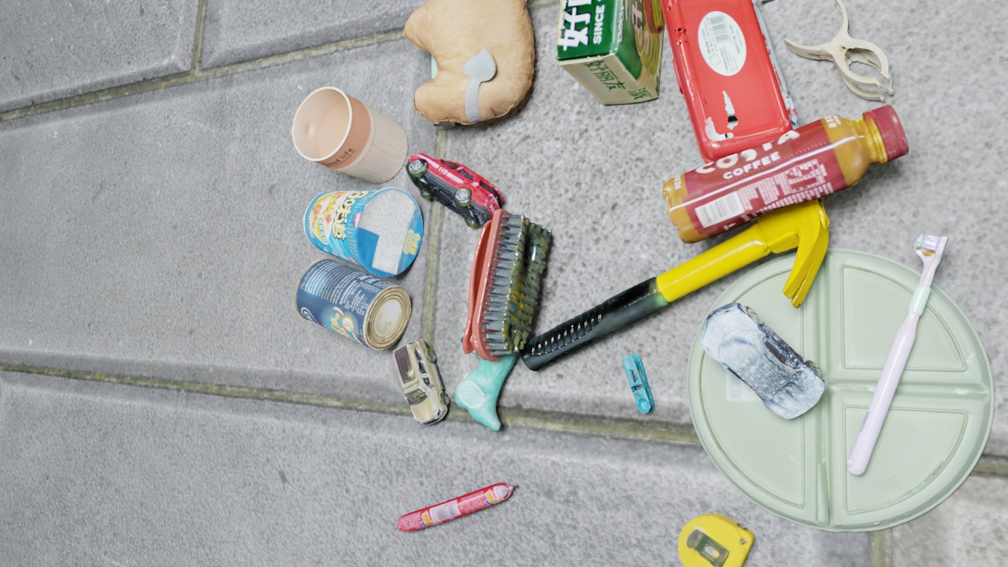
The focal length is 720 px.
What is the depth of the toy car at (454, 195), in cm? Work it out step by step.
Edge pixels: (408, 158), (493, 212)
Actual size across the line of sight ~ 10.8 cm
Size in the image = sqrt((493 - 408)**2 + (212 - 158)**2) = 101 px
Depth = focal length * actual size / size in the image = 720 * 10.8 / 101 = 77.0 cm
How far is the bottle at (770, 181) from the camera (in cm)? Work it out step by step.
Edge pixels: (668, 215), (902, 127)
Actual size across the line of sight ~ 19.5 cm
Size in the image = sqrt((902 - 668)**2 + (215 - 127)**2) = 250 px
Depth = focal length * actual size / size in the image = 720 * 19.5 / 250 = 56.2 cm
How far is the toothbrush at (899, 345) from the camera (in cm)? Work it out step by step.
Edge pixels: (933, 235), (854, 476)
Actual size across the line of sight ~ 19.0 cm
Size in the image = sqrt((933 - 854)**2 + (476 - 235)**2) = 254 px
Depth = focal length * actual size / size in the image = 720 * 19.0 / 254 = 53.9 cm
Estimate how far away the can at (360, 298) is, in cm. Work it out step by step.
Edge pixels: (299, 279), (407, 326)
Actual size across the line of sight ~ 13.0 cm
Size in the image = sqrt((407 - 299)**2 + (326 - 279)**2) = 118 px
Depth = focal length * actual size / size in the image = 720 * 13.0 / 118 = 79.3 cm
